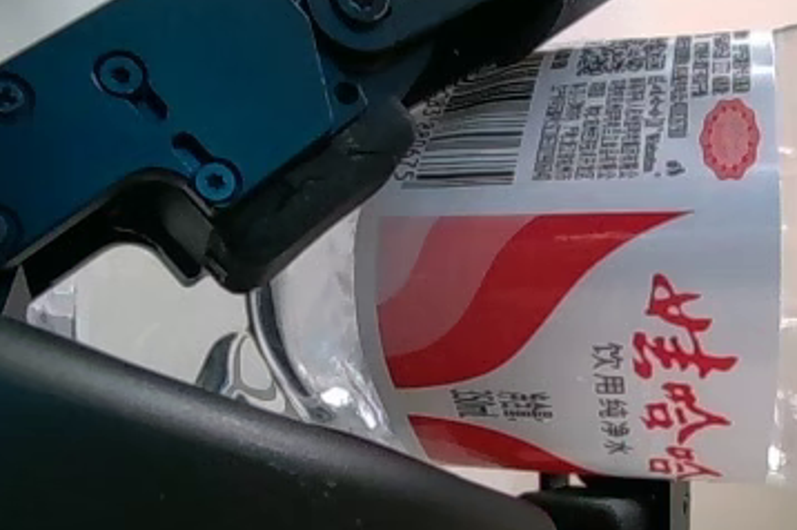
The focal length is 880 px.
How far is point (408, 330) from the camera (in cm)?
10.4
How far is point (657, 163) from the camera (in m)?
0.096
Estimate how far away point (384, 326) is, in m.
0.105
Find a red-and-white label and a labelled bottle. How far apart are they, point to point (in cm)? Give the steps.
Red-and-white label: at (566, 248), depth: about 9.6 cm
Labelled bottle: at (744, 254), depth: about 9.1 cm
Offset in the image plane: about 1.8 cm
Depth offset = 9.6 - 9.1 = 0.5 cm
Total distance = sqrt(offset in the image plane^2 + depth offset^2) = sqrt(1.8^2 + 0.5^2) = 1.9 cm
